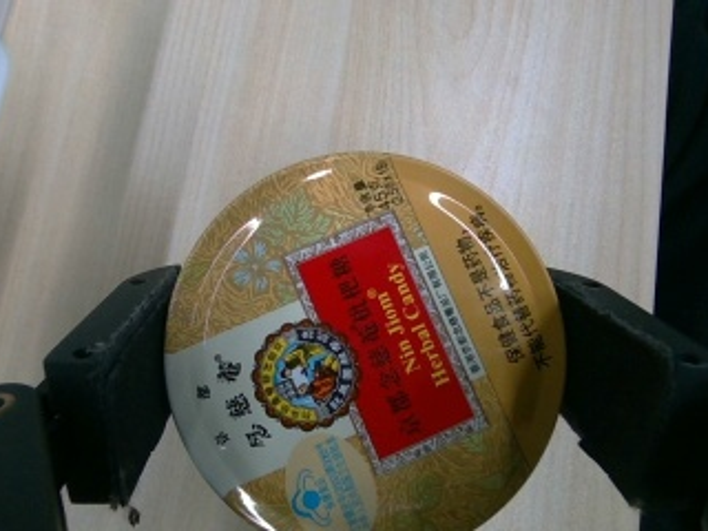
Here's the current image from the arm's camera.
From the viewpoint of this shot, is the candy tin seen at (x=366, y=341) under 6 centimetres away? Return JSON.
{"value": false}

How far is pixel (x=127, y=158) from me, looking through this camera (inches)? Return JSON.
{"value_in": 5.4}

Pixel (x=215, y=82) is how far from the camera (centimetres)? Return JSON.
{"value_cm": 14.3}

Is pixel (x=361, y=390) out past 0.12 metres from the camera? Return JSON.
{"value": false}

